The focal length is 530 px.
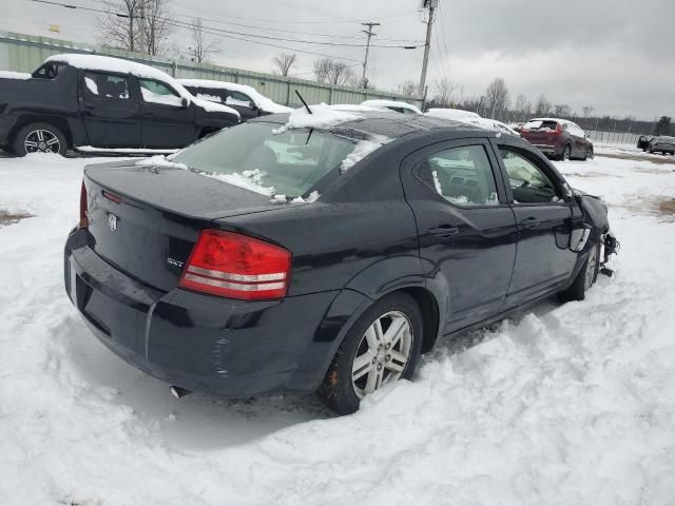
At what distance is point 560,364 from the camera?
133 inches

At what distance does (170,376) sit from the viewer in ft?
7.44

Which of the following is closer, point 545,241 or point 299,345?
point 299,345

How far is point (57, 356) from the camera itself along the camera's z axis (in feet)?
9.66

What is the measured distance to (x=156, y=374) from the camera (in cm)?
231

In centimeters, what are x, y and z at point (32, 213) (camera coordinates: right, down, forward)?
(-320, -42, 561)

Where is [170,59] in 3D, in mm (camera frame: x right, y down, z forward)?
(-6490, -7514, 20766)

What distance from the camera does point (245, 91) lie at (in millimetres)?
13414

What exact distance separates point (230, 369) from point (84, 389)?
985 millimetres

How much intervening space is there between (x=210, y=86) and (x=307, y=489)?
41.0 feet

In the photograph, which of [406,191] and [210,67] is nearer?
[406,191]

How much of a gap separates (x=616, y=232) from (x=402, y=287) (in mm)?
5822

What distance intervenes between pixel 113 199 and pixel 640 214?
28.9ft

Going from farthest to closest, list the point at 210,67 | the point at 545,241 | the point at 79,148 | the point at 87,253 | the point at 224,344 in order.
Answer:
the point at 210,67 → the point at 79,148 → the point at 545,241 → the point at 87,253 → the point at 224,344

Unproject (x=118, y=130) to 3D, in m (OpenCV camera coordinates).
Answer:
(-3.79, -2.13, 9.27)

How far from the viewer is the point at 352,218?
98.2 inches

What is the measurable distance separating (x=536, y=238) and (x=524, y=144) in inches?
26.7

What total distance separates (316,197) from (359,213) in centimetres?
21

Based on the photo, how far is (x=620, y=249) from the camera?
6.33m

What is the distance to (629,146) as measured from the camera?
5009 centimetres

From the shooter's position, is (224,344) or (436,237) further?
(436,237)

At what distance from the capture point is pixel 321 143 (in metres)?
2.95

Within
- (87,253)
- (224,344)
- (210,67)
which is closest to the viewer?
(224,344)
